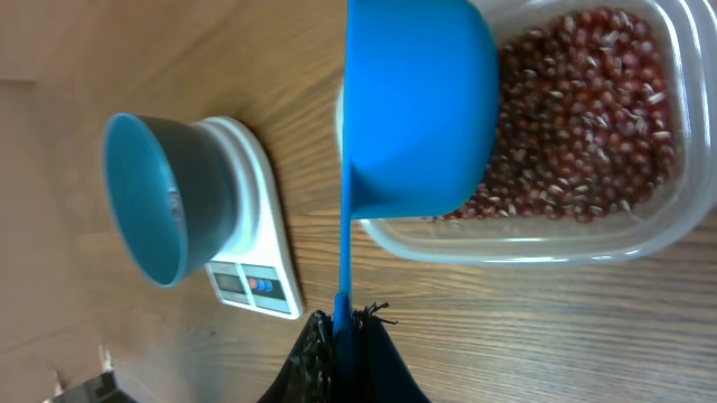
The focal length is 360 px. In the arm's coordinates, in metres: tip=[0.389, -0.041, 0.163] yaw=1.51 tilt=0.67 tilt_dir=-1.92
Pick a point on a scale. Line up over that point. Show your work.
Scale: at (250, 269)
Spot straight below the gripper: (503, 218)
Error right in the picture ~ -0.261 m
Error up in the picture ~ -0.115 m
Picture right, in the arm's axes = (cos(yaw), sin(yaw)) = (cos(1.51), sin(1.51)) = (0.061, 0.998)
Picture up, in the arm's axes = (-sin(yaw), cos(yaw)) = (-0.998, 0.061)
Move = error right * picture right + error up * picture up = -0.261 * (0.061, 0.998) + (-0.115) * (-0.998, 0.061) = (0.099, -0.267) m
Goal = tip + move = (0.389, -0.041) + (0.099, -0.267) = (0.488, -0.308) m
Distance to move = sqrt(0.099**2 + (-0.267)**2) = 0.285 m
Lined up before moving (within 0.02 m)? 0.285 >= 0.02, so no
